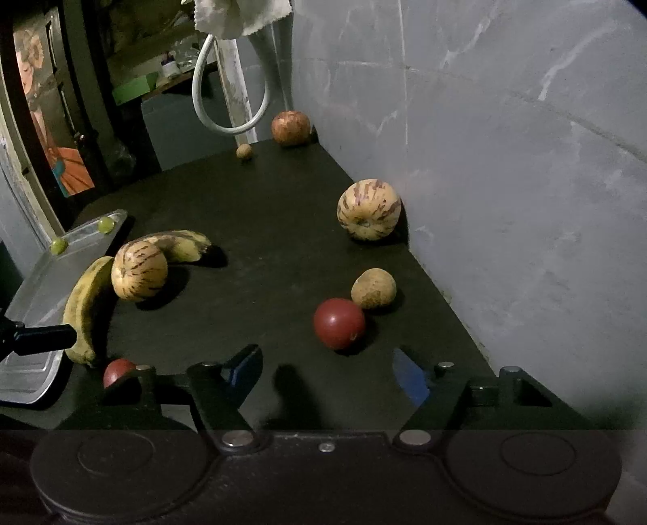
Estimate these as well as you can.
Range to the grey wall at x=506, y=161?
116 mm

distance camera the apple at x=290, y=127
435 mm

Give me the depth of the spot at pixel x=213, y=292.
241 mm

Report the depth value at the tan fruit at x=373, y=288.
192 mm

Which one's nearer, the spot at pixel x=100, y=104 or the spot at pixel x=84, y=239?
the spot at pixel x=84, y=239

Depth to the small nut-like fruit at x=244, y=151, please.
438 mm

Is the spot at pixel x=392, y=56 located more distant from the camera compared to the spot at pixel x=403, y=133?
nope

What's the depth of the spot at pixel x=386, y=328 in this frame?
198 mm

